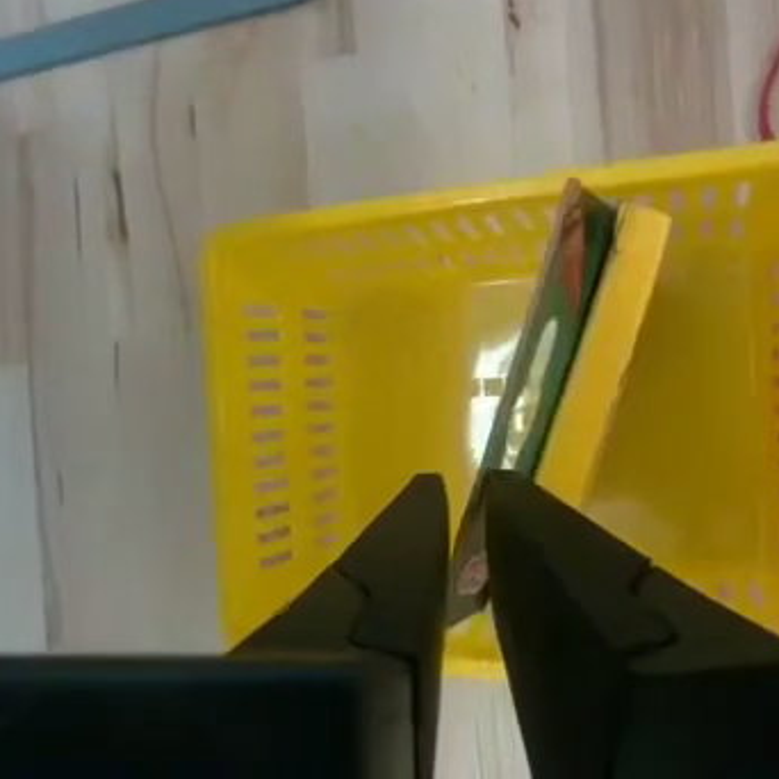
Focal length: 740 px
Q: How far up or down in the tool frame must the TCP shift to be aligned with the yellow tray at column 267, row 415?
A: down by 0.025 m
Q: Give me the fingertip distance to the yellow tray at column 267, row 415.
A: about 0.107 m
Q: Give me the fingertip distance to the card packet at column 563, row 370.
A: about 0.025 m
